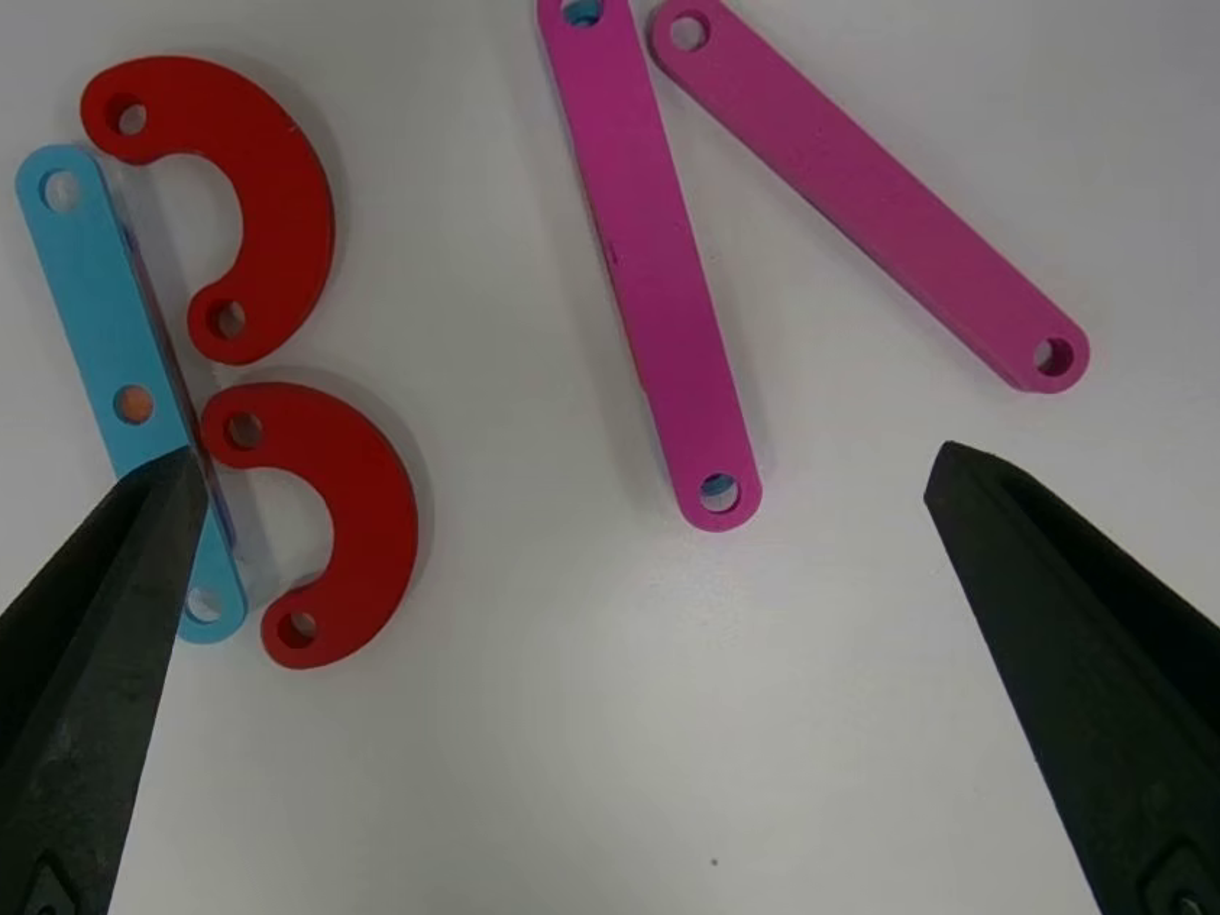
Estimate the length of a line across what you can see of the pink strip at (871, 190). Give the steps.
Real size ≈ 1.9 cm
Edges: (839, 226), (896, 163)
Size in the image = √((896 - 839)² + (226 - 163)²) = 85 px
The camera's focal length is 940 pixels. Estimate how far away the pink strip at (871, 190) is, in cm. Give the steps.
Depth = focal length · real size / size in the image = 940 · 1.9 / 85 = 21.0 cm
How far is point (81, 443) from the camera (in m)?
0.232
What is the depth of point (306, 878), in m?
0.249
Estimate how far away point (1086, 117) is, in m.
0.212
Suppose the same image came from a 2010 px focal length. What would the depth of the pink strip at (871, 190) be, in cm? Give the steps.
Depth = focal length · real size / size in the image = 2010 · 1.9 / 85 = 44.9 cm
